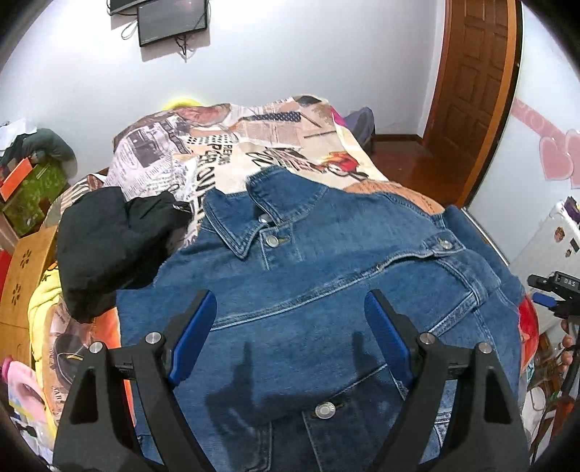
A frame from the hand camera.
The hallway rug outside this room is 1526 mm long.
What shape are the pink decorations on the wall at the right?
Hearts
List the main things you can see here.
Denim clothing, black cloth, patterned bedding, brown door, gripper fingers
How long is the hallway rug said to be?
1526 mm
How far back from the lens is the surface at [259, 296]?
0.218 m.
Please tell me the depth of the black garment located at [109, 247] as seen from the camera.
0.245 m.
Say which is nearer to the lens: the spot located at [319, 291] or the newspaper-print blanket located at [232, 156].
The spot located at [319, 291].
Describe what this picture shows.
Blue denim clothing is spread over a bed with a patterned cover in a cluttered bedroom, with dark gripper fingers reaching in from the bottom.
